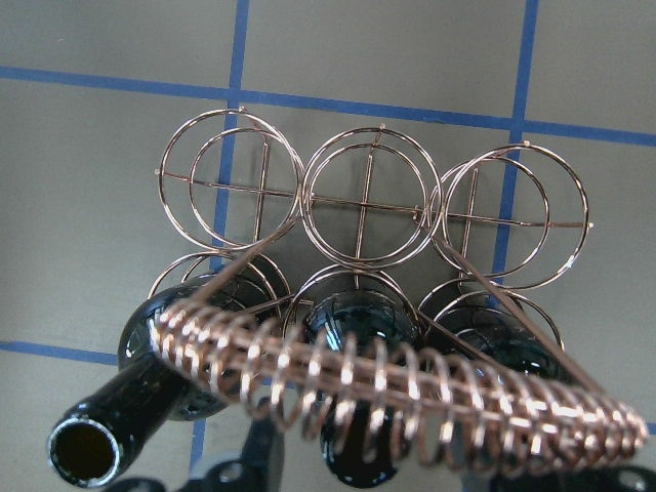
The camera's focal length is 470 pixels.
the surface at [257, 431] depth (from camera) - 6.2 in
dist the surface at [457, 179] to the surface at [371, 16] - 6.0 in
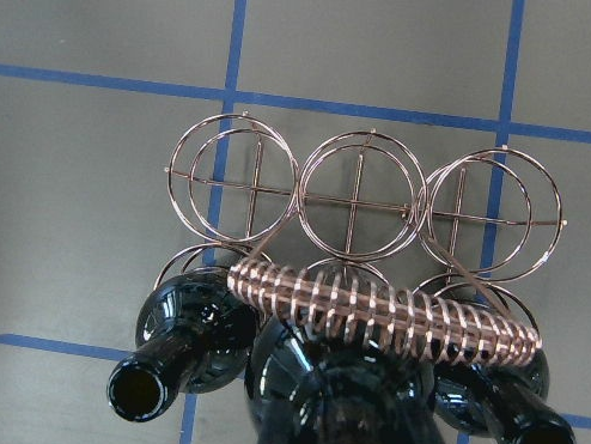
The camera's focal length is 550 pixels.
the surface at [564, 352] depth (from camera) - 18.2 in
dist the surface at [534, 93] to the surface at [113, 80] - 14.3 in
